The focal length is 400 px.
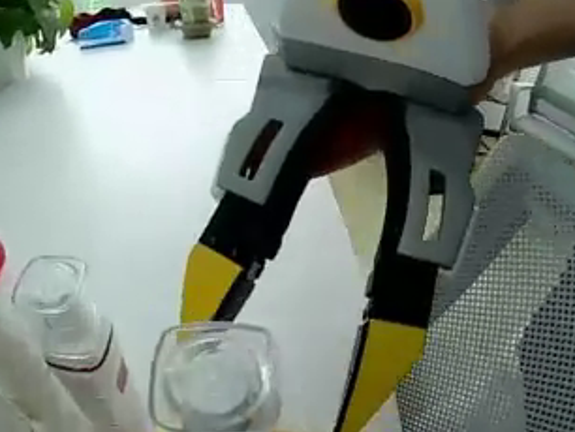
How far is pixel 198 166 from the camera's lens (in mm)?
426

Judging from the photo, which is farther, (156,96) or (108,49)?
(108,49)

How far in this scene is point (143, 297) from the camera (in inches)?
10.76

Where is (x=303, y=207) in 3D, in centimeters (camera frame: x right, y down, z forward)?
(1.5, -0.8, 38.0)

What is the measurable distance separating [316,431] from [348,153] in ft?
0.51

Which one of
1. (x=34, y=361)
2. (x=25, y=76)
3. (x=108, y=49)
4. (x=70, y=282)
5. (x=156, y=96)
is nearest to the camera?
(x=70, y=282)

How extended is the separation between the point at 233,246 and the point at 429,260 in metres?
0.07

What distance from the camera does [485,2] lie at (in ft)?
0.34

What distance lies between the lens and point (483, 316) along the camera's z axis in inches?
8.63

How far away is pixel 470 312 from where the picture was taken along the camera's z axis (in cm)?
22.7

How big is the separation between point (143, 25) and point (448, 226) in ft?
4.21

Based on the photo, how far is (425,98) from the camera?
135mm

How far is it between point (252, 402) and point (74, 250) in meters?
0.29

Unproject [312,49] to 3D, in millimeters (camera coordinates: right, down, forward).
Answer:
(11, -58, 131)

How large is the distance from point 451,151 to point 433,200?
0.065ft

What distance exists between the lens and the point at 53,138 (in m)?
0.47

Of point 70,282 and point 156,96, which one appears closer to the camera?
point 70,282

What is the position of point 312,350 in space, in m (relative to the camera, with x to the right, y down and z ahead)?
(0.019, 0.089, 0.256)

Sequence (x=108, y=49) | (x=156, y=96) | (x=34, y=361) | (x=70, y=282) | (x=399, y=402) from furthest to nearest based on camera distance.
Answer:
(x=108, y=49) > (x=156, y=96) > (x=399, y=402) > (x=34, y=361) > (x=70, y=282)

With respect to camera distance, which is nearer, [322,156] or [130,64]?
[322,156]

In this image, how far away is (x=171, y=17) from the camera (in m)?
1.08

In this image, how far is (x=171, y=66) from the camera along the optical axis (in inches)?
28.78

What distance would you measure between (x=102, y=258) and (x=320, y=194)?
0.22 metres
